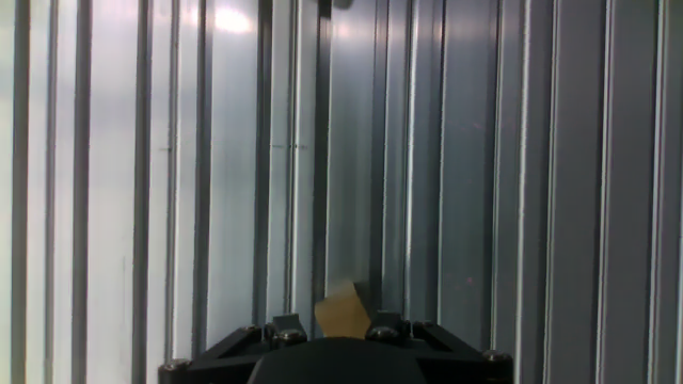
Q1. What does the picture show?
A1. A black gripper is in front of a ridged, silver-grey metal surface, with a tan object near its jaws.

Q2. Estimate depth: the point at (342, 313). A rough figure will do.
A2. 310 millimetres.

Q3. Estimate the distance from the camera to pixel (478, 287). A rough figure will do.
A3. 336 millimetres.

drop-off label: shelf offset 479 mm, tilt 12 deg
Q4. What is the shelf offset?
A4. 479 mm

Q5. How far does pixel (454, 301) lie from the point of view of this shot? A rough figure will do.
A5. 336 millimetres.

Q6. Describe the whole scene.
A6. A shiny grey surface with vertical ridges fills most of the view, brighter on the left and darker on the right. A black gripper reaches in from the bottom edge. A small tan, angular object is visible between its jaws.

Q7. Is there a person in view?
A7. No, there is no person in view.

